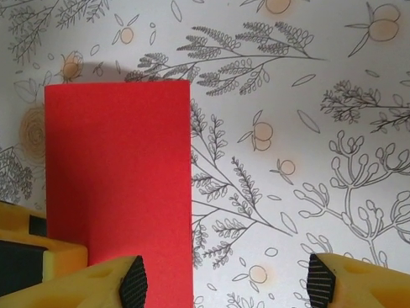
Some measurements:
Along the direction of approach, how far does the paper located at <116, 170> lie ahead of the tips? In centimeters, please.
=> 8.7 centimeters
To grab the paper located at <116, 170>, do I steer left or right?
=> left
